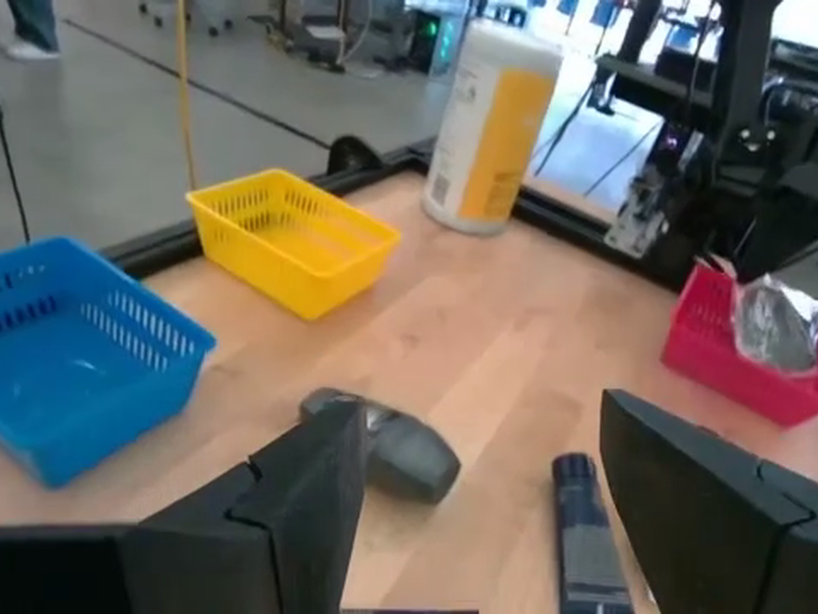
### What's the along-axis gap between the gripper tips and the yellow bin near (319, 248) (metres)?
about 0.424 metres

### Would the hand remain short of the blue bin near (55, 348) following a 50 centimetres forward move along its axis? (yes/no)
no

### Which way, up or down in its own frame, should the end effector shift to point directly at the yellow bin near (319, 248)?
down

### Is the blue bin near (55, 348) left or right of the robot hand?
left

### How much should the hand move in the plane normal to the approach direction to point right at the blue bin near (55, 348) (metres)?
left: 0.257 metres, down: 0.090 metres

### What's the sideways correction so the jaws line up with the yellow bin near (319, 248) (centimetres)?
left: 11.7 centimetres

